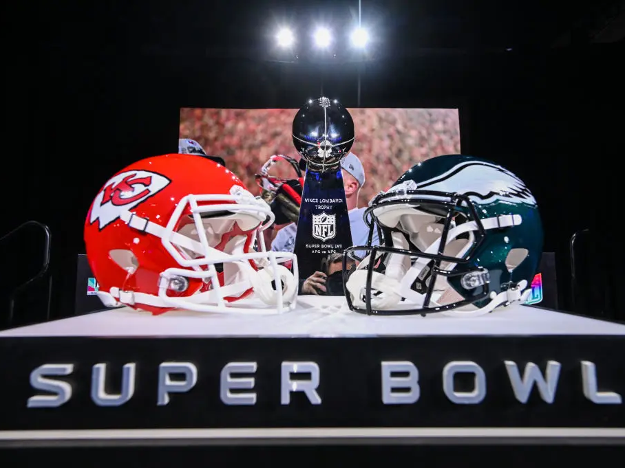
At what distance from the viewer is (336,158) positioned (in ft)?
8.66

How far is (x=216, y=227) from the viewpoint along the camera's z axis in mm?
1546

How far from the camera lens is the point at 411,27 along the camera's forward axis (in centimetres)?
322

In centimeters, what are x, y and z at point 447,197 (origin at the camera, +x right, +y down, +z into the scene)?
(41, -11, 121)

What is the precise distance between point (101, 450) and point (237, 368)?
0.24 m

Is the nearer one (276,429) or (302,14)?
(276,429)

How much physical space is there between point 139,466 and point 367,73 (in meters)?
3.52

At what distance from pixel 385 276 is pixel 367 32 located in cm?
271

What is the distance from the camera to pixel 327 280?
2485 millimetres

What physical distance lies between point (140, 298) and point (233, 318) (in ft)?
1.05

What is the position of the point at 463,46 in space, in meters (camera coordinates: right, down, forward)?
(1.30, -1.61, 3.38)

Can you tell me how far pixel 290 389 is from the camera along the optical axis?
682 mm

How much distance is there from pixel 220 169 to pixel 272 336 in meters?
0.84

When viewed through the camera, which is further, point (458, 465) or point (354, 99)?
point (354, 99)

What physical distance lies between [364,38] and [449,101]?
95 cm

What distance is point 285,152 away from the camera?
11.7 feet

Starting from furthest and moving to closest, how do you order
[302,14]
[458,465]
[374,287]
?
1. [302,14]
2. [374,287]
3. [458,465]

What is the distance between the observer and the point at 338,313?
123 centimetres

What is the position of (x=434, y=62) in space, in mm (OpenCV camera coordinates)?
(1081, -1516, 3501)

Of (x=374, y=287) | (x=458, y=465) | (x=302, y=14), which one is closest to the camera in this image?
(x=458, y=465)

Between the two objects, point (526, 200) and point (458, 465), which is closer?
point (458, 465)

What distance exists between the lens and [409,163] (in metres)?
3.55

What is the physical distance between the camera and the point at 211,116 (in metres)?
3.58
